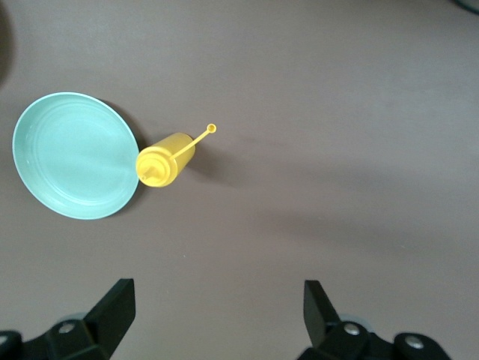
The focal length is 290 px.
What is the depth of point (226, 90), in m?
0.433
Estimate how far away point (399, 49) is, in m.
0.413
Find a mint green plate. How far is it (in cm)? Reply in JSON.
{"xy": [75, 149], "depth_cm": 46.0}
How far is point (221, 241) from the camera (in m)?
0.502
